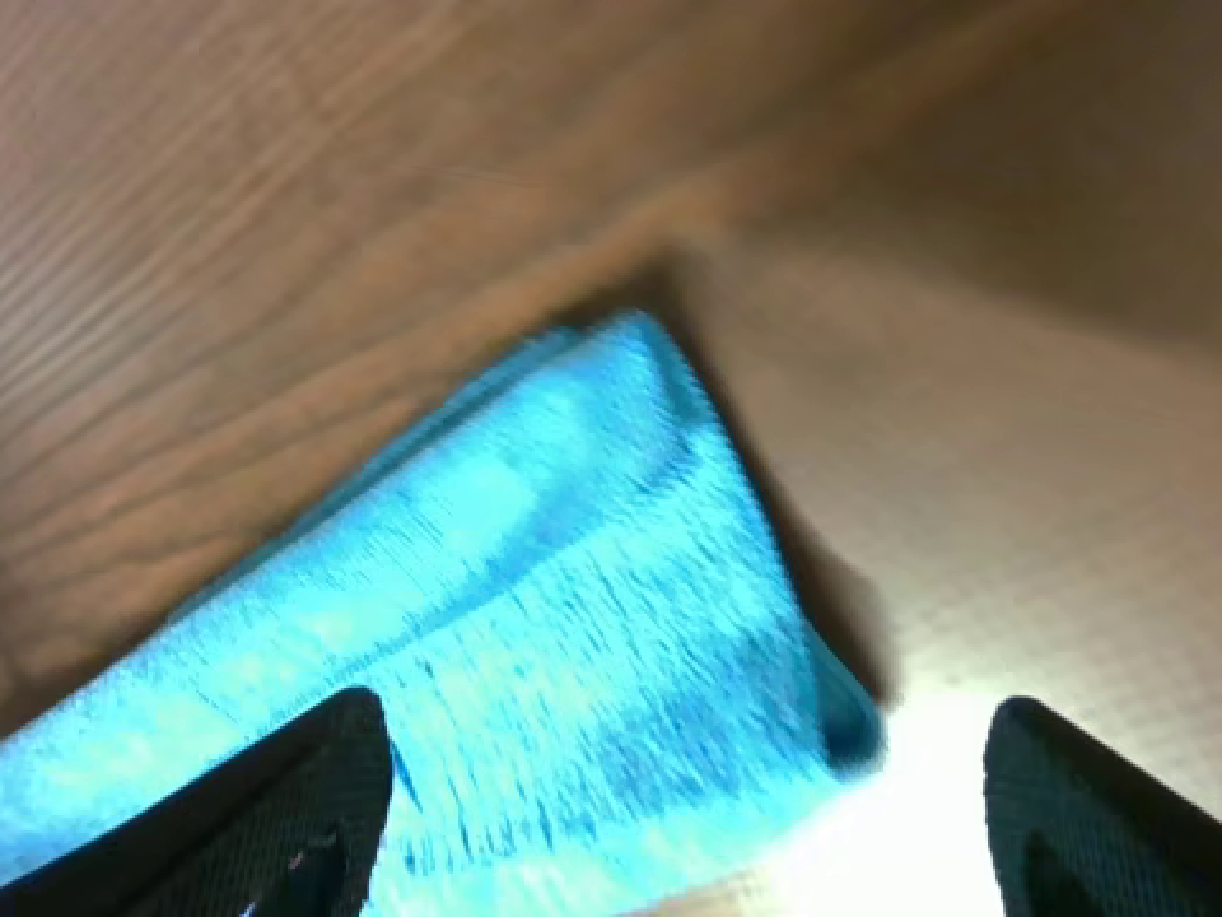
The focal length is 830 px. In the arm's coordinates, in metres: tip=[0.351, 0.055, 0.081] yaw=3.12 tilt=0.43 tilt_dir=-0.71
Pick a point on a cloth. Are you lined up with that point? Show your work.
Cloth: pixel (530, 582)
Spot straight below the gripper: (824, 555)
Gap right in the picture ≈ -0.067 m
Gap up in the picture ≈ -0.011 m
Picture right, in the arm's axes = (cos(yaw), sin(yaw)) = (cos(3.12), sin(3.12)) = (-1.000, 0.022)
Picture up, in the arm's axes = (-sin(yaw), cos(yaw)) = (-0.022, -1.000)
Move = gap right × picture right + gap up × picture up = -0.067 × (-1.000, 0.022) + (-0.011) × (-0.022, -1.000) = (0.067, 0.010) m
New position = tip + move = (0.351, 0.055) + (0.067, 0.010) = (0.418, 0.065) m
Distance to move = √(0.067² + 0.010²) = 0.068 m
Lined up (within 0.02 m)? 0.068 ≥ 0.02, so no
